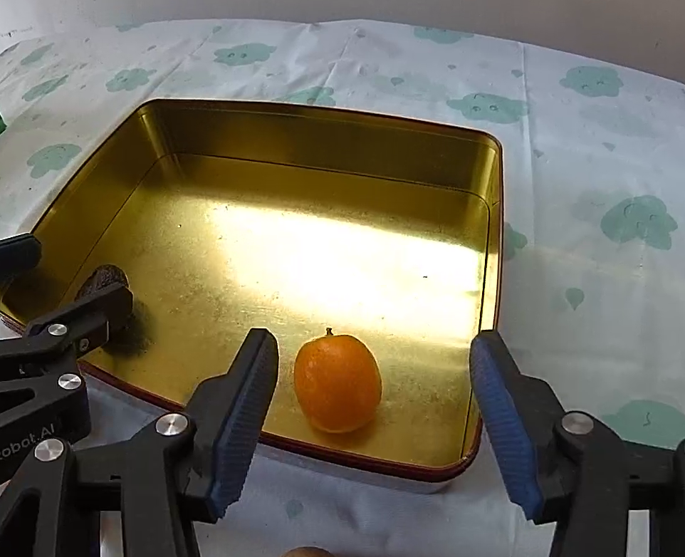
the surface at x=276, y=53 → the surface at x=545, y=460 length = 41.3 centimeters
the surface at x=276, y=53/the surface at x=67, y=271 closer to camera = the surface at x=67, y=271
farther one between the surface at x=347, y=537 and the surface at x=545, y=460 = the surface at x=347, y=537
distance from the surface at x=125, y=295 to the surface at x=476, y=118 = 26.9 centimeters
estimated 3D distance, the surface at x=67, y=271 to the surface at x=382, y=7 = 49.2 centimeters
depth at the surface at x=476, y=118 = 30.6 centimeters
